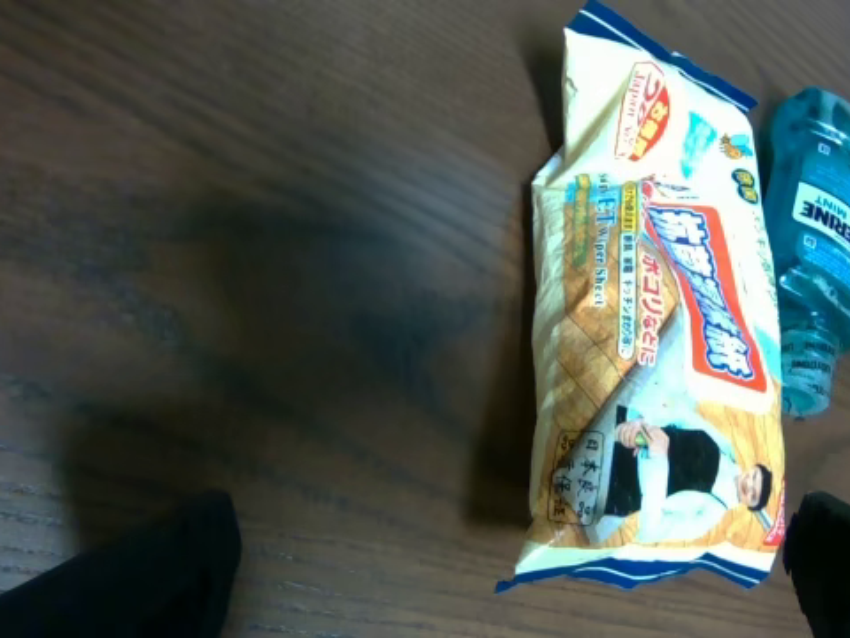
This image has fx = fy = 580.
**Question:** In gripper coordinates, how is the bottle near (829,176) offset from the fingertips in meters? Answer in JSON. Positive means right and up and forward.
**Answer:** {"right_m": 0.159, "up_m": 0.012, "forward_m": 0.214}

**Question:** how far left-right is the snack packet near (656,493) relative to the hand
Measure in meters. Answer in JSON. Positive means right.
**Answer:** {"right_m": 0.045}

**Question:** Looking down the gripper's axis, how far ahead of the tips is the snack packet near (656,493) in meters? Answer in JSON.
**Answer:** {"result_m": 0.060}

